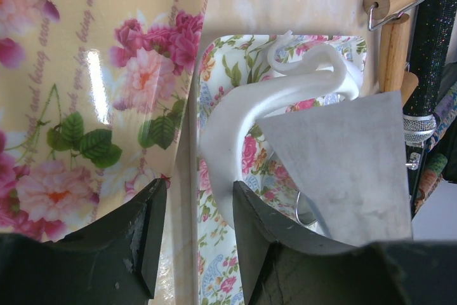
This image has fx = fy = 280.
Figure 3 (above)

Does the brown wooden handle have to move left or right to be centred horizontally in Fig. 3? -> Left.
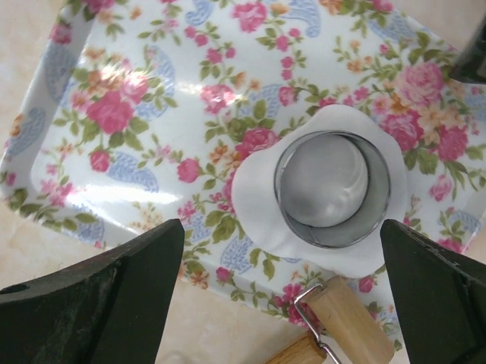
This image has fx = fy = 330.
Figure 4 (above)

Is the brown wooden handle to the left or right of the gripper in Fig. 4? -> Right.
